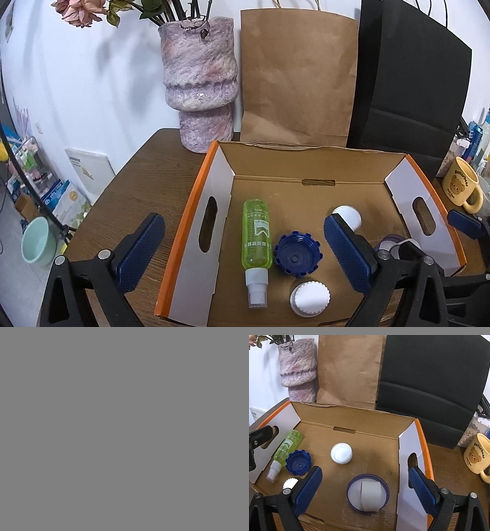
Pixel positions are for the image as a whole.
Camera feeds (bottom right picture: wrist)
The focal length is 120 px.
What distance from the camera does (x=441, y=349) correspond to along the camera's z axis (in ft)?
0.51

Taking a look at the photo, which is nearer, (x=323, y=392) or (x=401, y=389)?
(x=401, y=389)

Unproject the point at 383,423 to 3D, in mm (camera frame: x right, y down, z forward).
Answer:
(32, -21, 260)

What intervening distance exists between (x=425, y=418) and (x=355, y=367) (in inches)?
8.45

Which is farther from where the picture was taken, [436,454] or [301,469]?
[436,454]

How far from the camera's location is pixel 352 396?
302mm

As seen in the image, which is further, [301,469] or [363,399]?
[363,399]

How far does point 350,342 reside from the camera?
0.23 meters

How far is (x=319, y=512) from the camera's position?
0.14m

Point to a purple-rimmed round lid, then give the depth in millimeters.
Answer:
[354, 494], 164 millimeters

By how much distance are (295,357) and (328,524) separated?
0.39 metres

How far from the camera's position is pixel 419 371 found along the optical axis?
0.657 ft

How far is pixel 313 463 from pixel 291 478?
0.06 m

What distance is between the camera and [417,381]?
0.699ft

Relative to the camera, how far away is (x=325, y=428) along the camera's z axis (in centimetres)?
28.7

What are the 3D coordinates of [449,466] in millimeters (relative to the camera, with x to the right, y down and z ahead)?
(199, 81, 232)

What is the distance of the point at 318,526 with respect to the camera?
121 mm

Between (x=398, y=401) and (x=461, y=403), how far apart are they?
15.7 centimetres
